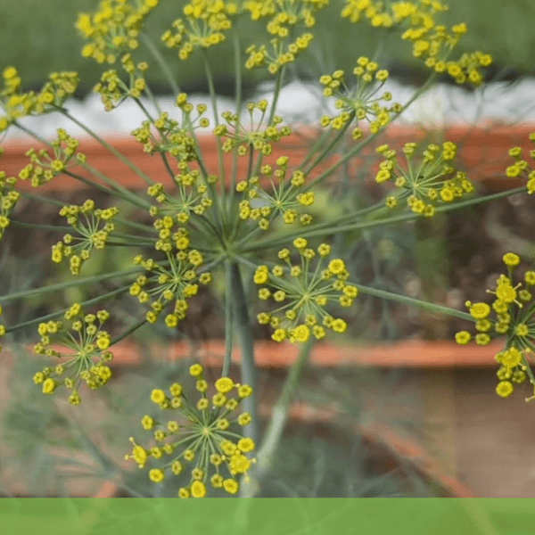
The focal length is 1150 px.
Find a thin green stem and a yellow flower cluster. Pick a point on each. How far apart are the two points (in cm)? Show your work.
Thin green stem: at (371, 224), depth ≈ 30.0 cm
Yellow flower cluster: at (199, 437), depth ≈ 28.8 cm
Gap in the image plane ≈ 7.0 cm
Depth gap = 30.0 - 28.8 = 1.2 cm
Straight-line distance = √(gap in the image plane² + depth gap²) = √(7.0² + 1.2²) = 7.1 cm
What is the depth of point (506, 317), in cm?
28.2
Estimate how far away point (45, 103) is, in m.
0.318
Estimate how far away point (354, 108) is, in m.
0.299
